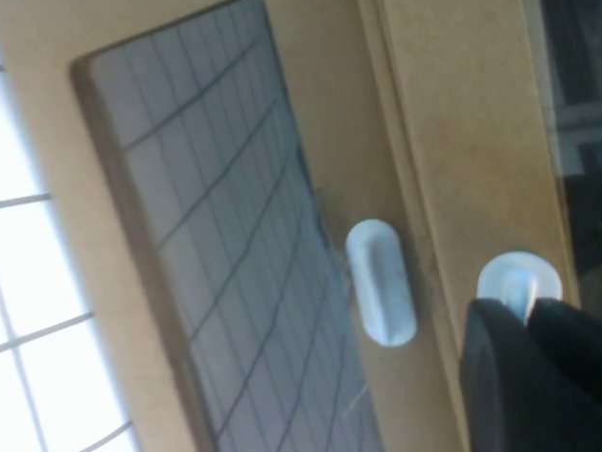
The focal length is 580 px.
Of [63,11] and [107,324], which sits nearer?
[63,11]

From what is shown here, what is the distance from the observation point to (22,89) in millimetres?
218

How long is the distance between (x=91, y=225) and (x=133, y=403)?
0.074 meters

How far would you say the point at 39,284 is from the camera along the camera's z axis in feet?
0.726

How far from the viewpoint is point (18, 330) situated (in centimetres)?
21.1

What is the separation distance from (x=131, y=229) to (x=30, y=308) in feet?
0.157

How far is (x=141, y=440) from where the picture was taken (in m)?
0.237

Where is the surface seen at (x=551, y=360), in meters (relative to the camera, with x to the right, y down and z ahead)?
(0.042, 0.022, 0.098)

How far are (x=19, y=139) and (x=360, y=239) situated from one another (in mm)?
142

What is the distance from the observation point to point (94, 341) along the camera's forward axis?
0.237 metres

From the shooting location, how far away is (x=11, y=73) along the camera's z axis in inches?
8.57

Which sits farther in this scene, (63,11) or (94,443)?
(94,443)

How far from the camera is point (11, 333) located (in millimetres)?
209

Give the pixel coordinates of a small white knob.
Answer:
(519, 278)

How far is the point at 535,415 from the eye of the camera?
2.72 inches

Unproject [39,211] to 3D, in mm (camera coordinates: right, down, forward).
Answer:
(-102, -6, 227)

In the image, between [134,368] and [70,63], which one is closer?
[70,63]
